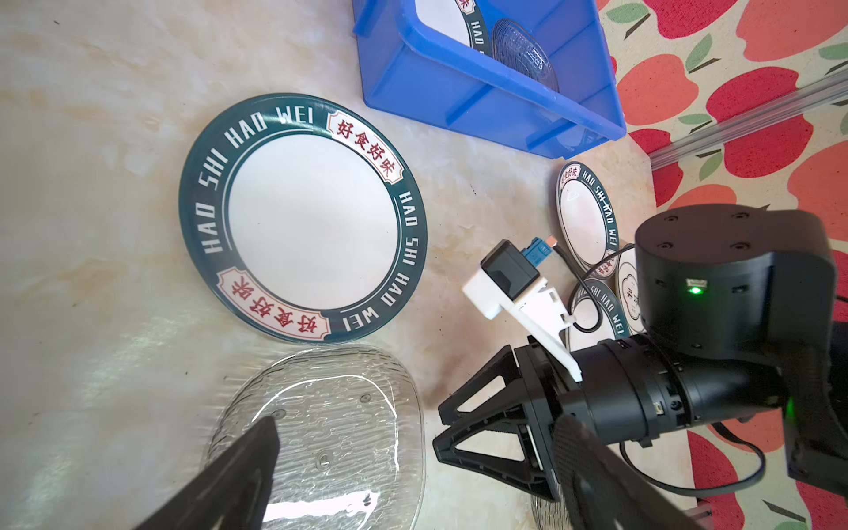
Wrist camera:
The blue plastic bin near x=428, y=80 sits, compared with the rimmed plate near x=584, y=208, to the left in the photo.
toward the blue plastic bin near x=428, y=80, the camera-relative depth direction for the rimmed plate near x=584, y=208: closer
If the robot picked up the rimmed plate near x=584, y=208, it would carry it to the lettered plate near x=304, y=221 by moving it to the left in the frame.
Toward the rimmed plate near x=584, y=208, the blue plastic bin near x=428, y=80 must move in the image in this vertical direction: down.
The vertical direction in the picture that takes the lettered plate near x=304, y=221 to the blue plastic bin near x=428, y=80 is up.
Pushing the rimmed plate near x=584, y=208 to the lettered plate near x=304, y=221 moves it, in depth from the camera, closer
